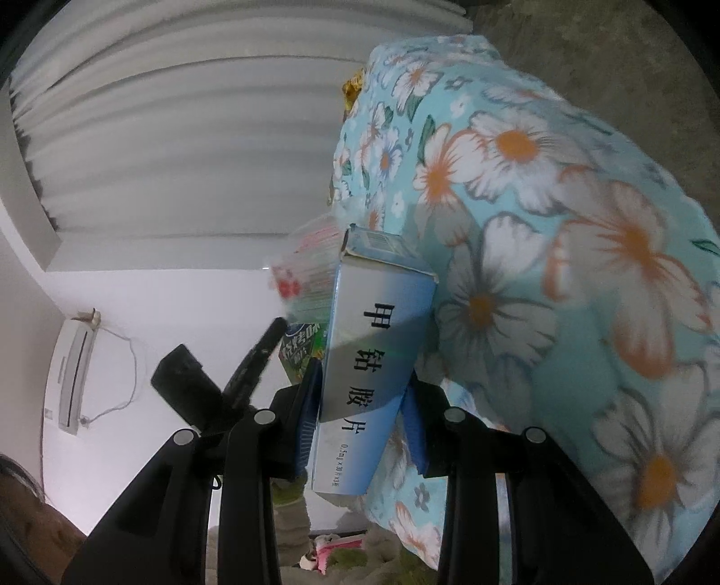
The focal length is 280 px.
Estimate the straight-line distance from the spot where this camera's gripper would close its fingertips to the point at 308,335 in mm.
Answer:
206

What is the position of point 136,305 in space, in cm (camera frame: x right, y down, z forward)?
(-116.6, 4.3, 113.0)

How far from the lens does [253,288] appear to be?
4.062ft

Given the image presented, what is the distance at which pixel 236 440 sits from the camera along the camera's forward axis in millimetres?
61

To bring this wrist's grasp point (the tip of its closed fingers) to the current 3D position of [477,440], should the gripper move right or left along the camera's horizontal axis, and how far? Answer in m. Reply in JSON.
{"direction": "right", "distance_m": 0.031}

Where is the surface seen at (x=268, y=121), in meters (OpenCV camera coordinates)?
(-0.350, -0.698, 0.906)

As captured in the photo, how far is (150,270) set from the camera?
1077 millimetres

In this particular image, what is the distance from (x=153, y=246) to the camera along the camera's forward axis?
1135 millimetres

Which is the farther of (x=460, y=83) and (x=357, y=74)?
(x=357, y=74)

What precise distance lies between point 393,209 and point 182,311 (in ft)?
4.62

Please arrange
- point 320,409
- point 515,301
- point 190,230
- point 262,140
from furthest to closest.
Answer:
point 190,230 > point 262,140 > point 320,409 > point 515,301

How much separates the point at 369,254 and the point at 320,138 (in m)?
1.12

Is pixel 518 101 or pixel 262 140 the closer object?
pixel 518 101

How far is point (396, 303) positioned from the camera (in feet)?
0.28

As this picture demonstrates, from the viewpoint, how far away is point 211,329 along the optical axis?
1.34m

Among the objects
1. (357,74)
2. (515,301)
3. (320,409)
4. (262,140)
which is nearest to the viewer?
(515,301)

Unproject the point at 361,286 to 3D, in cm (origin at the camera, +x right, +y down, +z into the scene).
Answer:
(0.1, -0.3, 8.2)

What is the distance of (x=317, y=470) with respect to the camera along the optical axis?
0.12 metres

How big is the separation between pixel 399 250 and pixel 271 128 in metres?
1.12

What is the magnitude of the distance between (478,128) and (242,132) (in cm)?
114.1

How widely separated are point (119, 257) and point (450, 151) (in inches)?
63.44

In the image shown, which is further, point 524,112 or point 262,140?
point 262,140

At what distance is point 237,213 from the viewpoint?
45.96 inches

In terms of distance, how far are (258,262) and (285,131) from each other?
0.60m

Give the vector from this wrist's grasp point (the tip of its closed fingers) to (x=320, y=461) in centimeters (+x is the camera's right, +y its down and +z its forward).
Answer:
(-1.8, 4.1, -1.4)

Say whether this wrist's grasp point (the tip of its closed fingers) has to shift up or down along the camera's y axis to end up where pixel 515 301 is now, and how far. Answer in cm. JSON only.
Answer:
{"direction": "up", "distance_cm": 3.5}

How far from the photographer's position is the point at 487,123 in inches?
3.44
